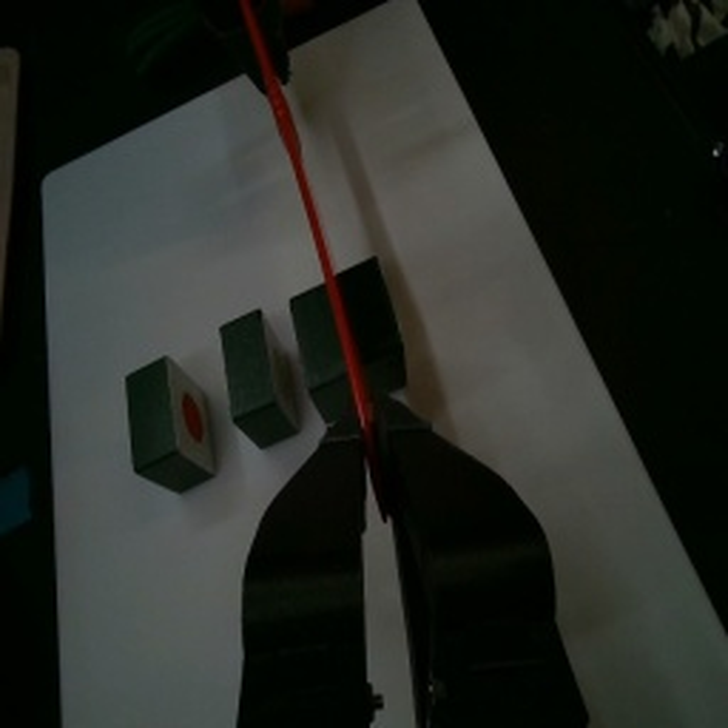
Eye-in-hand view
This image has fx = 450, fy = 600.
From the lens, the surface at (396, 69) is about 26.1 centimeters away.
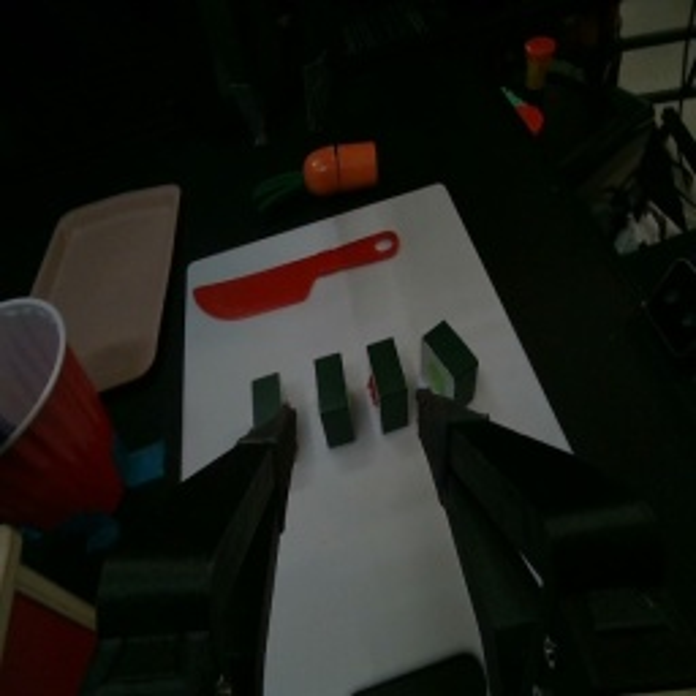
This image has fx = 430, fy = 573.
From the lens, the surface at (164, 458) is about 33.0 centimeters away.
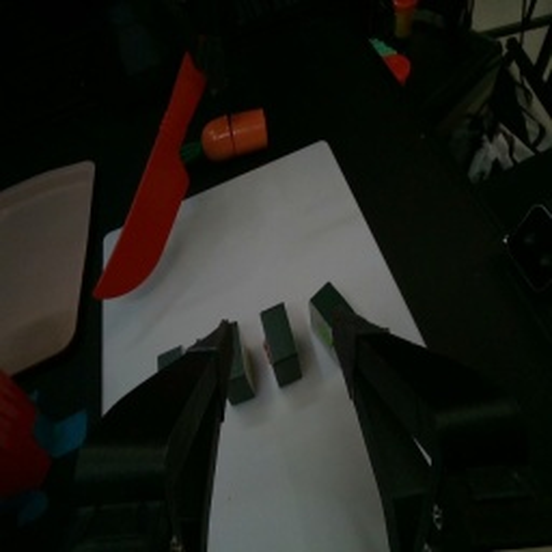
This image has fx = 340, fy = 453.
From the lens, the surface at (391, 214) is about 33.9 centimeters away.
